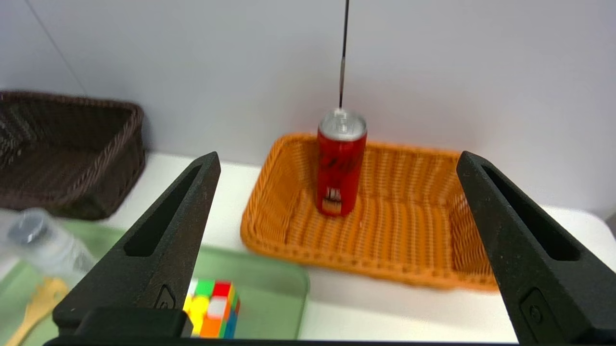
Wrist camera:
Measured from the camera, the spot at pixel (303, 214) is 456 millimetres away.
Measured from the camera, the spot at pixel (167, 257) is 75 millimetres away.
Measured from the camera, the spot at pixel (413, 26) is 325 millimetres away.
Measured from the camera, the spot at pixel (67, 158) is 539 millimetres away.
Measured from the camera, the spot at pixel (349, 28) is 339 millimetres away.
Measured from the camera, the spot at pixel (533, 49) is 320 millimetres away.
